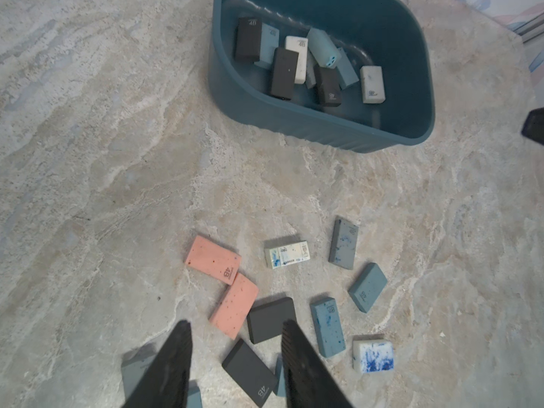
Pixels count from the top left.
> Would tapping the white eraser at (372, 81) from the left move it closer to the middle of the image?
No
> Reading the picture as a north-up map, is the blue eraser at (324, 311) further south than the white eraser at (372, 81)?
Yes
